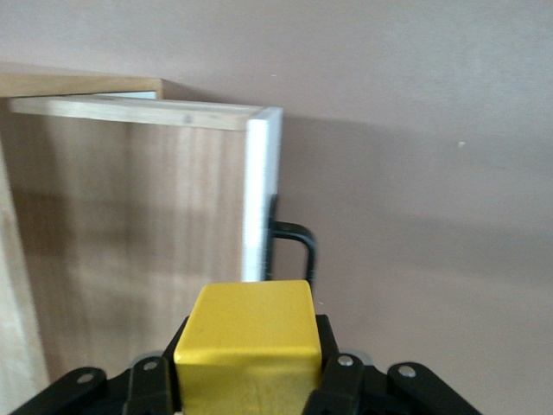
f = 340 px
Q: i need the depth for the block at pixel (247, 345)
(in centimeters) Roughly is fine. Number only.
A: 12
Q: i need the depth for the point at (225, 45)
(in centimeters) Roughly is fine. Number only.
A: 33
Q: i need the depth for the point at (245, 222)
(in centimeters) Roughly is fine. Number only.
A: 19
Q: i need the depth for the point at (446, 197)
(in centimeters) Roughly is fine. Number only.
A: 35
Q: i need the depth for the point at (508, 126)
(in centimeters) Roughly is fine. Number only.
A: 32
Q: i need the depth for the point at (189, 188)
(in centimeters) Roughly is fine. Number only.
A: 25
